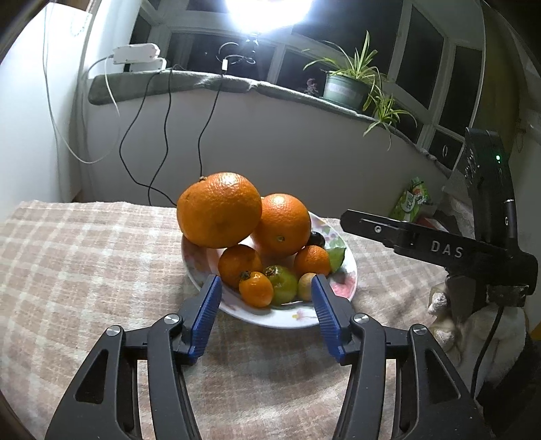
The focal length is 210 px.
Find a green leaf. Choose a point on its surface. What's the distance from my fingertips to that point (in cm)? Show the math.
Where the fingertips would meet: pixel (266, 279), depth ≈ 13.1 cm
Green leaf: pixel (336, 257), depth ≈ 19.5 cm
Forward = object depth − fingertip depth = 19.5 − 13.1 = 6.4 cm
Right of the fingertips ≈ 6.8 cm
Down from the fingertips ≈ -0.4 cm
Total distance = √(forward² + right² + down²) = √(6.4² + 6.8² + (-0.4)²) = 9.3 cm
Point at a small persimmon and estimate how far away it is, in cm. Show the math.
Pixel: (255, 289)
Edge pixels: (243, 301), (270, 282)
Size in pixels = √((270 − 243)² + (301 − 282)²) = 33 px
Real size ≈ 2.5 cm
Distance = focal length × real size ÷ size in pixels = 210 × 2.5 ÷ 33 = 15.9 cm
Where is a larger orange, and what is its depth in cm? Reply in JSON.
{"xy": [219, 208], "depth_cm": 14.9}
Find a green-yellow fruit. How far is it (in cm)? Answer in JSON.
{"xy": [282, 282], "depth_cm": 16.7}
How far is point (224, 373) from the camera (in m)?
0.12
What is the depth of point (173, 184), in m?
0.51
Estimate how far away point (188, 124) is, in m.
0.43
